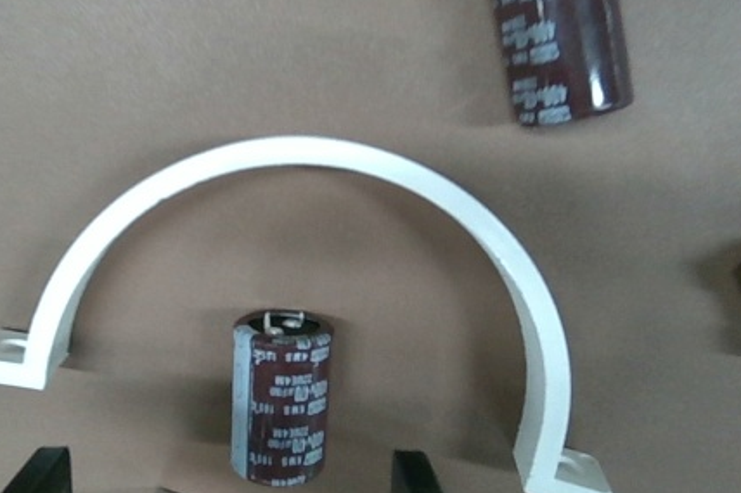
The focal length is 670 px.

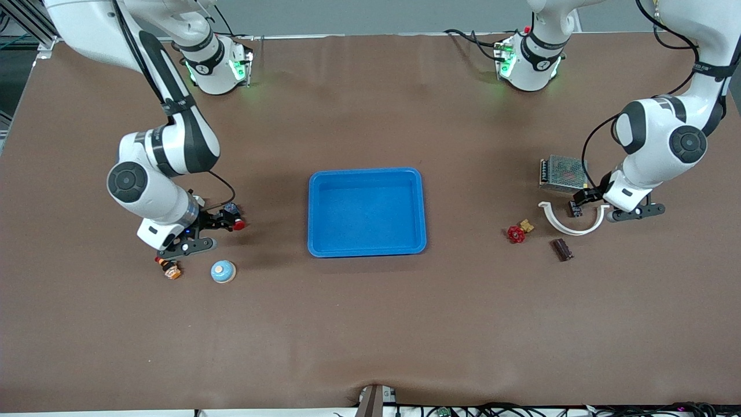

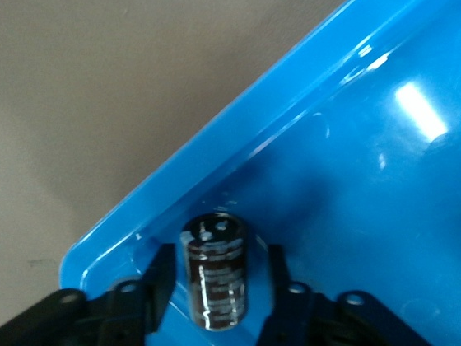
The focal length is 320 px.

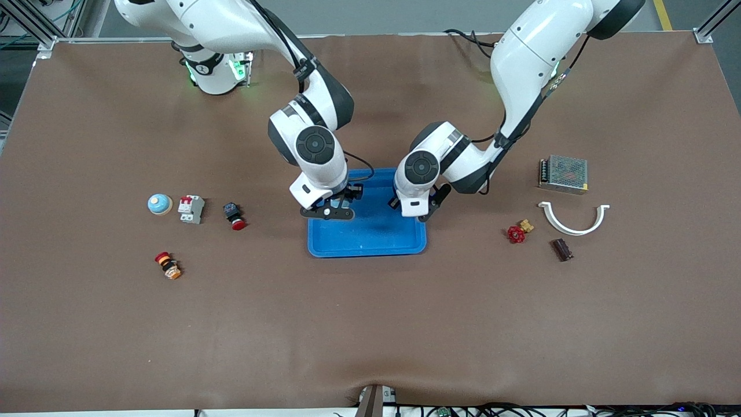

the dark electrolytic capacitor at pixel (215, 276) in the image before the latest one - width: 26 mm.
